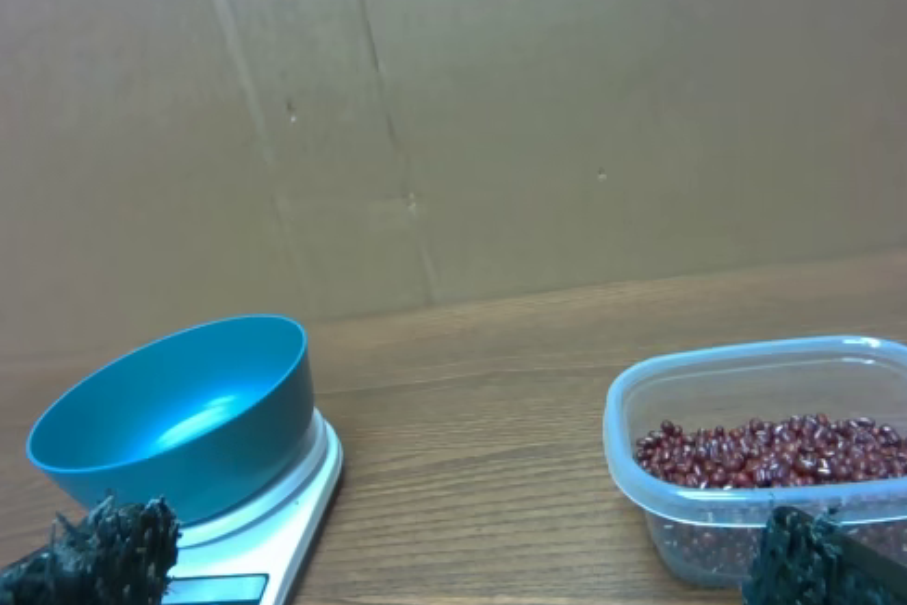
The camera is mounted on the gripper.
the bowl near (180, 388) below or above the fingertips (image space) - Above.
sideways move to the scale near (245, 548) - Left: 0.13 meters.
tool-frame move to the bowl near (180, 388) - Left: 0.21 meters, down: 0.16 meters and forward: 0.30 meters.
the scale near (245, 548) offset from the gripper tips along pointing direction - 0.18 meters.
